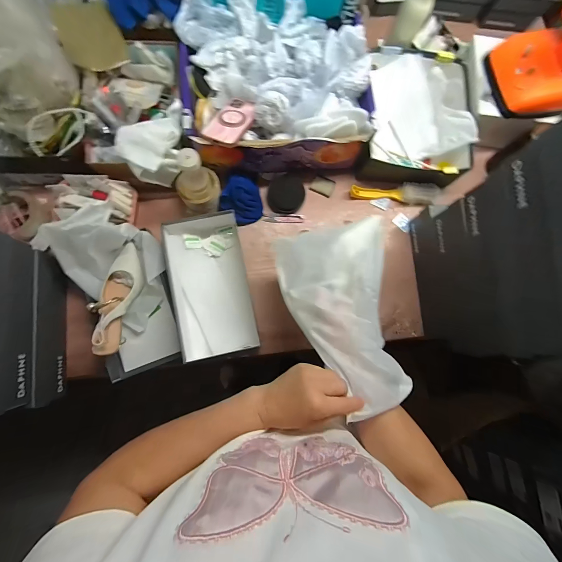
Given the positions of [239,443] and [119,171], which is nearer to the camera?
[239,443]

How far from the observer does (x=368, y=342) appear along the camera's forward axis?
1.401 feet

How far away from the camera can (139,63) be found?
2.104ft

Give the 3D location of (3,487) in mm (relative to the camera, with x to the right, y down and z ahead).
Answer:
(-1462, 1087, 1480)

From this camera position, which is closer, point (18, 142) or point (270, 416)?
point (270, 416)

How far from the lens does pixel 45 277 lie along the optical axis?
571mm

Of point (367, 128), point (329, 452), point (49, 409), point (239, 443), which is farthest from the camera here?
point (49, 409)

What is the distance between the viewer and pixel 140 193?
649mm

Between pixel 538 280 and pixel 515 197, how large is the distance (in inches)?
5.00

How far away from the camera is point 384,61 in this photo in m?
0.730

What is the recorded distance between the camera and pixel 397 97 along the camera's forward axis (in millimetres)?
741

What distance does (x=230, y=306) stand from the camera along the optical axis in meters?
0.672

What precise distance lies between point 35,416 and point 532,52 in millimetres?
2499

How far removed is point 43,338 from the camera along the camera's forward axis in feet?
1.800

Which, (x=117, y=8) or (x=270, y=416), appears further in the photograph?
(x=117, y=8)

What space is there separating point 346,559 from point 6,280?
613mm

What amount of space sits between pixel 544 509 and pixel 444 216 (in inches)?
28.83

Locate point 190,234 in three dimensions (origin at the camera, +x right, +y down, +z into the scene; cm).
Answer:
(-20.9, -10.7, 65.1)

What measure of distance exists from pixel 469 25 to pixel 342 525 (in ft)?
4.069

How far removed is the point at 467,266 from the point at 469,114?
401 mm

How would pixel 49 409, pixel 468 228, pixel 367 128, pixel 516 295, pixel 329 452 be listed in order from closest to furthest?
pixel 329 452 → pixel 516 295 → pixel 468 228 → pixel 367 128 → pixel 49 409

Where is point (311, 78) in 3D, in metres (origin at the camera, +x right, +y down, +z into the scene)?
(0.062, -0.410, 0.569)

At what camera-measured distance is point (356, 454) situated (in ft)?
0.961
